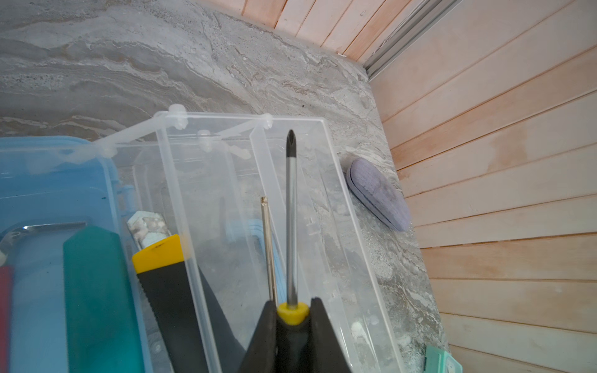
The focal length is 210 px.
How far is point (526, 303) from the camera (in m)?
0.373
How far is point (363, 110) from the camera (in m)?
0.464
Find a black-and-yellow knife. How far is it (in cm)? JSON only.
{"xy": [162, 277], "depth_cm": 12.7}
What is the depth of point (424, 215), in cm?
49.7
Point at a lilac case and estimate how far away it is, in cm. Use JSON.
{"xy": [378, 193], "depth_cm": 35.3}
